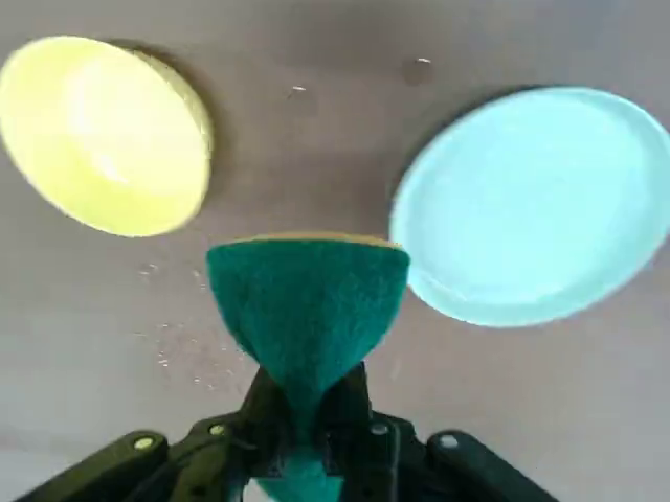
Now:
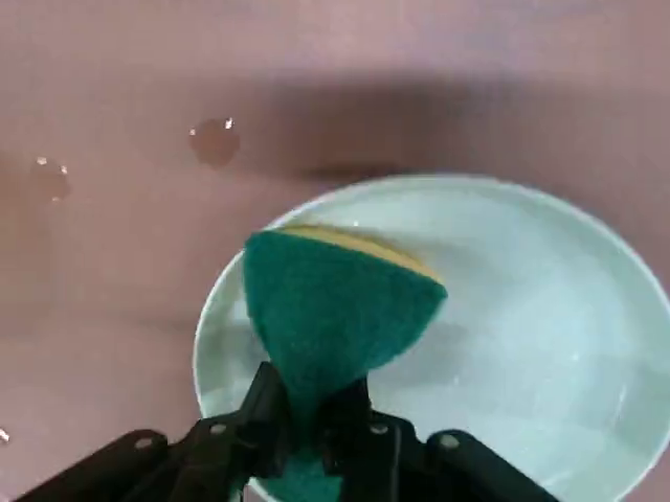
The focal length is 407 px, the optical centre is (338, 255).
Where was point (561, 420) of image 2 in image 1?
[603, 236]
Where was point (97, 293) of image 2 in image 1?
[318, 174]
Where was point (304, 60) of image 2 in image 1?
[483, 17]
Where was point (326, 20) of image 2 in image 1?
out of view
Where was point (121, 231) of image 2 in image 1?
[343, 131]
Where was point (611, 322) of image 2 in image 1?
[642, 171]
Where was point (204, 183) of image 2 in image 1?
[405, 97]
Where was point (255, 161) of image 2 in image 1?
[441, 82]
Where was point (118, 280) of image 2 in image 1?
[334, 165]
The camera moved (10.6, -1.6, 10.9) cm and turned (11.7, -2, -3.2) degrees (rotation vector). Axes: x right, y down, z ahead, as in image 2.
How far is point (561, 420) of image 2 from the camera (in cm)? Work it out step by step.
In image 1: (603, 236)
Lens distortion: small
Without the rotation = (603, 236) rotated by (-11.7, 2, 3.2) degrees = (626, 336)
Shift in y = 336 - 420 = -84 px
Pixels from centre = 336 - 255 = 81 px
Depth = (focal length * move down - pixels from centre * move ahead) / shift = (407 * (-1.6) - 81 * 10.9) / (-84) = (-651.2 - 882.9) / (-84) = -1534.1 / (-84) = 18.3 cm
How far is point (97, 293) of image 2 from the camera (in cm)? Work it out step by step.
In image 1: (318, 174)
Lens distortion: small
Without the rotation = (318, 174) rotated by (-11.7, 2, 3.2) degrees = (335, 258)
Shift in x = 335 - 97 = 238 px
Pixels from centre = 335 - 338 = -3 px
Depth = (focal length * move right - pixels from centre * move ahead) / shift = (407 * 10.6 - (-3) * 10.9) / 238 = (4314.2 - (-32.7)) / 238 = 4346.9 / 238 = 18.3 cm
